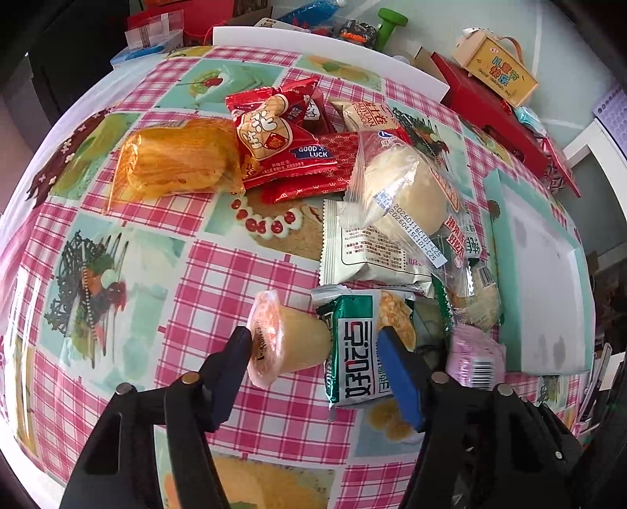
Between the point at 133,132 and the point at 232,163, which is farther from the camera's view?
the point at 133,132

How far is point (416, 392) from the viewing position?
70mm

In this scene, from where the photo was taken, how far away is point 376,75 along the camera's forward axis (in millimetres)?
256

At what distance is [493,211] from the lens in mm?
209

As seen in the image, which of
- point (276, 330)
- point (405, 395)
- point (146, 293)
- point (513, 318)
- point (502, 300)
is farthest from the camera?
point (502, 300)

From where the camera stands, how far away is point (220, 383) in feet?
0.24

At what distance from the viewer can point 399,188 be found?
10.4 centimetres

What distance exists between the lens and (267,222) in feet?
0.52

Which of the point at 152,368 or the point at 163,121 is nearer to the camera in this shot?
the point at 152,368

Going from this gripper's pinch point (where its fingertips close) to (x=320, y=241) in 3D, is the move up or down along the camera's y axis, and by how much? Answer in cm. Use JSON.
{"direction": "up", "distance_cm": 5.3}

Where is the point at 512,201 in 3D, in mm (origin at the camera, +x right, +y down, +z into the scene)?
(274, -93, 234)

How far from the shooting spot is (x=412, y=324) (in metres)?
0.13

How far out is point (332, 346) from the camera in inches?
4.65

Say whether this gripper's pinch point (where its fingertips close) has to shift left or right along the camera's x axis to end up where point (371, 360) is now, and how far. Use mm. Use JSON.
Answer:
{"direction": "right", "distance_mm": 31}

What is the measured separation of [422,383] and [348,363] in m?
0.05

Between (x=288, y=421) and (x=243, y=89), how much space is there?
0.30m

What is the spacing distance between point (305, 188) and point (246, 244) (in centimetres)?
5.5

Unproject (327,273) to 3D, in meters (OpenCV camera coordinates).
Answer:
(0.010, 0.003, 0.151)

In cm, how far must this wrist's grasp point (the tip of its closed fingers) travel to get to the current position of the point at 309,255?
5.0

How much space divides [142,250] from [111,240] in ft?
0.11

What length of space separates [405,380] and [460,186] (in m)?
0.24

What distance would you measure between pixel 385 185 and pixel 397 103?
229mm

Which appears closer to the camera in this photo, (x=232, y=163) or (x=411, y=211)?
(x=411, y=211)

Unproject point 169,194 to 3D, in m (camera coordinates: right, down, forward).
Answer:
(-0.102, -0.054, 0.143)

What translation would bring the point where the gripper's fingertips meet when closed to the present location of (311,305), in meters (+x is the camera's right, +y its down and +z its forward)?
(0.000, -0.013, 0.015)

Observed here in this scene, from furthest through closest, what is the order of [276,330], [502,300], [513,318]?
[502,300], [513,318], [276,330]

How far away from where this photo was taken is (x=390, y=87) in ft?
0.82
